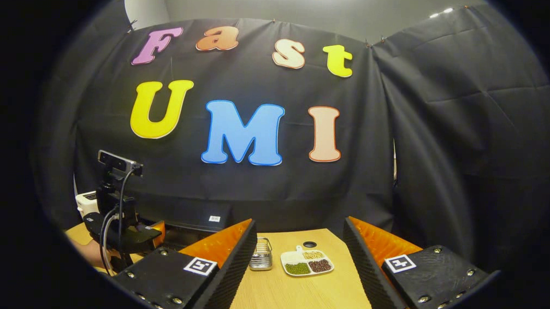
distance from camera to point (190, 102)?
~674 mm

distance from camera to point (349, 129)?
~796 mm

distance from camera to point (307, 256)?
~472 mm

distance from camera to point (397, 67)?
~714 mm

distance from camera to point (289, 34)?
~797 mm

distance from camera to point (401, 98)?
~726 mm

